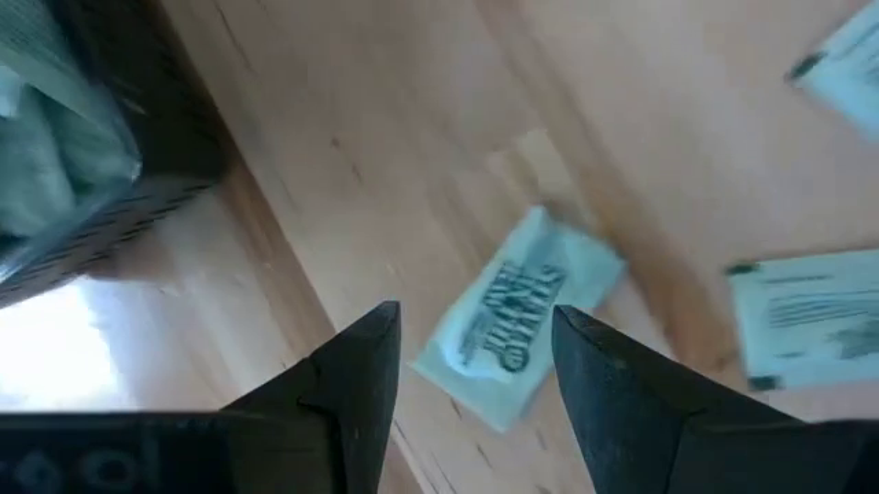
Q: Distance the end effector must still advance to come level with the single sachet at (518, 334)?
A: about 1.9 centimeters
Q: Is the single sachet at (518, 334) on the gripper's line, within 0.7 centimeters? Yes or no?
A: no
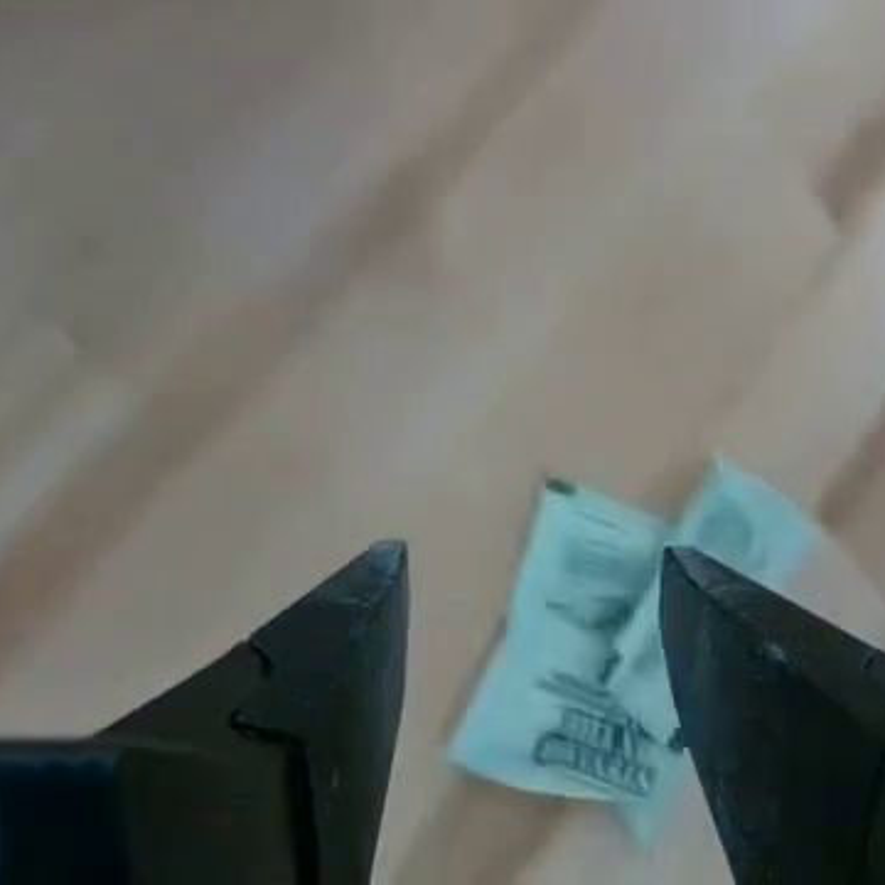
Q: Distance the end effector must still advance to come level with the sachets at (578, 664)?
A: about 4.7 centimeters
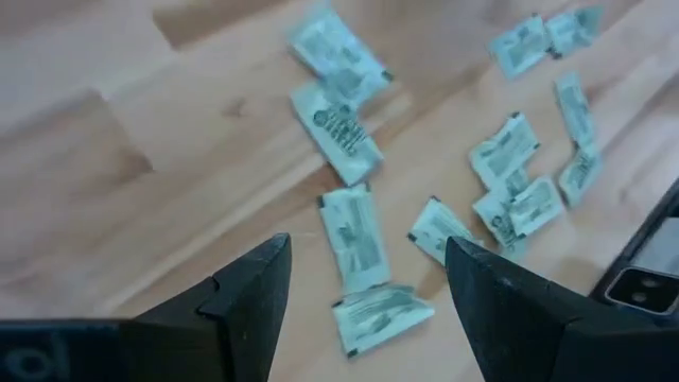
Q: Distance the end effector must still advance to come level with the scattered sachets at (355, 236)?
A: about 9.1 centimeters
